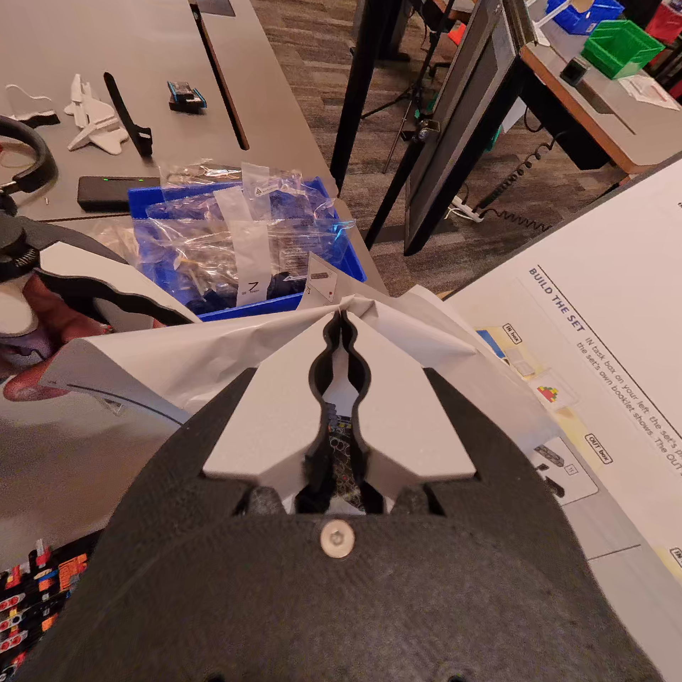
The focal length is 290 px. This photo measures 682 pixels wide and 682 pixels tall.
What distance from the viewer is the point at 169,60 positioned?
669 mm

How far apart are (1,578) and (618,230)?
584 millimetres

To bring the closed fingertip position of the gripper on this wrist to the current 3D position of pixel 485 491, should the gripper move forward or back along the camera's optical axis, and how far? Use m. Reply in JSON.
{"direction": "back", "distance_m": 0.092}

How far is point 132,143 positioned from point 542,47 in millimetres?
1642

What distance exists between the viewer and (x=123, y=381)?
12.9cm

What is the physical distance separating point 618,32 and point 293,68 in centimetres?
187.7

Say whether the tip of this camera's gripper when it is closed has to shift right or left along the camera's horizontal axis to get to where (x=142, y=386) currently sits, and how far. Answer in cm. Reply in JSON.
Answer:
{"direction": "left", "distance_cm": 9.1}

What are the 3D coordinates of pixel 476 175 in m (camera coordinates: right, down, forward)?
(0.990, -1.214, 2.096)

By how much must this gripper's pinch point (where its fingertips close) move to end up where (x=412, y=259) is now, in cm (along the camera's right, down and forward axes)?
(40.9, -44.9, 148.4)

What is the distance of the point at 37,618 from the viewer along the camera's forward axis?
274 mm

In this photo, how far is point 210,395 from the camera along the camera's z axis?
0.141 meters

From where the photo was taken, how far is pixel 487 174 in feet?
7.007

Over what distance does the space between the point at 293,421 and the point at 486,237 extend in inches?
84.78

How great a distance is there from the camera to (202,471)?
0.064 metres

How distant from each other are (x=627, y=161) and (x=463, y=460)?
1.476 metres

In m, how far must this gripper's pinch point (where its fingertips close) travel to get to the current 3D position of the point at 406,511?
0.108

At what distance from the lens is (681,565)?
5.43 inches

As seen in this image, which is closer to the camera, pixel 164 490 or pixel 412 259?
pixel 164 490

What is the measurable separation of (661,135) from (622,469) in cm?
172.1

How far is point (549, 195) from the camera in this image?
2.253 meters

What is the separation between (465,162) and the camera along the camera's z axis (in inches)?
15.43

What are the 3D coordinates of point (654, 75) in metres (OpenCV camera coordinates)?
(2.764, -2.339, 2.520)

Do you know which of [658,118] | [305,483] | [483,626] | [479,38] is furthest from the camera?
[658,118]

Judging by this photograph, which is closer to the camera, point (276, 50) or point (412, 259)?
point (412, 259)

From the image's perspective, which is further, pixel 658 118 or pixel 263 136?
pixel 658 118

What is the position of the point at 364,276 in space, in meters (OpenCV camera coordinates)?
(0.036, -0.097, 0.432)

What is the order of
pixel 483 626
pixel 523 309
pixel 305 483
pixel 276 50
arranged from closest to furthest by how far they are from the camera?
1. pixel 483 626
2. pixel 305 483
3. pixel 523 309
4. pixel 276 50
